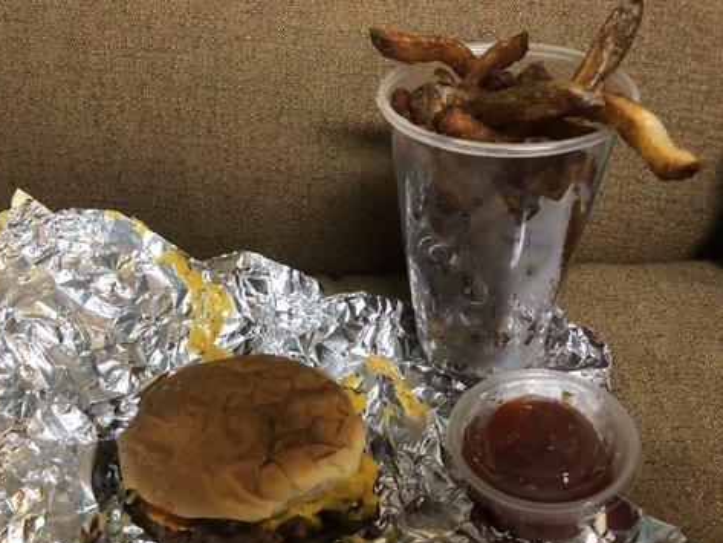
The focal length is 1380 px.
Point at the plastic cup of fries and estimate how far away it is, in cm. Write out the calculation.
Location: (491, 219)
Edge pixels: (470, 372), (534, 45)
Span in the image = √((534 − 470)² + (372 − 45)²) = 333 px
Actual span ≈ 13.4 cm
Distance from the camera = focal length × actual span / span in the image = 1380 × 13.4 / 333 = 55.5 cm
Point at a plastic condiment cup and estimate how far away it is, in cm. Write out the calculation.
Location: (587, 407)
Edge pixels: (453, 410), (628, 485)
Span in the image = √((628 − 453)² + (485 − 410)²) = 190 px
Actual span ≈ 7.2 cm
Distance from the camera = focal length × actual span / span in the image = 1380 × 7.2 / 190 = 52.3 cm
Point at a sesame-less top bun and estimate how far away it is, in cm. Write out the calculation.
Location: (240, 438)
Edge pixels: (121, 456), (363, 422)
Span in the image = √((363 − 121)² + (456 − 422)²) = 244 px
Actual span ≈ 9.0 cm
Distance from the camera = focal length × actual span / span in the image = 1380 × 9.0 / 244 = 50.9 cm
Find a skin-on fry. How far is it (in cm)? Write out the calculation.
Location: (532, 103)
Edge pixels: (465, 109), (599, 94)
Span in the image = √((599 − 465)² + (109 − 94)²) = 135 px
Actual span ≈ 5.0 cm
Distance from the camera = focal length × actual span / span in the image = 1380 × 5.0 / 135 = 51.1 cm
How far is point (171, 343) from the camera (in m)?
0.60
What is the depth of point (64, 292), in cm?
60.4
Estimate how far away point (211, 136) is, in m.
0.65
